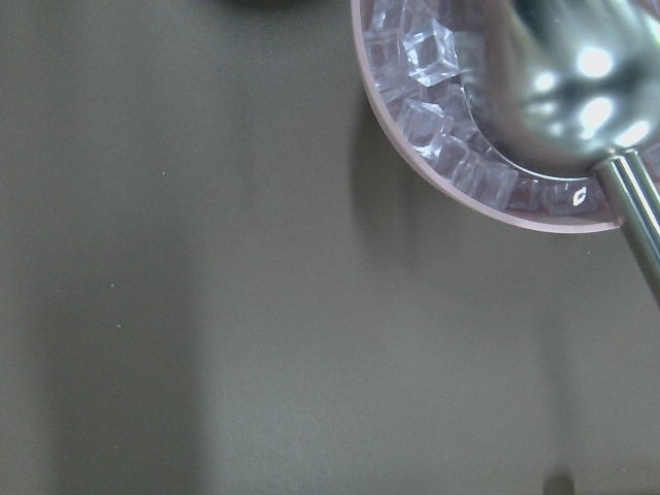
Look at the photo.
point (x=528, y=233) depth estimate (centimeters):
31.3
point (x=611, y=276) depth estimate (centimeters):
31.8
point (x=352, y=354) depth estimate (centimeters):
30.3
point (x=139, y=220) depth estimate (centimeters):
29.0
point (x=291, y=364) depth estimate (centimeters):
30.0
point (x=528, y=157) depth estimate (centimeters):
22.6
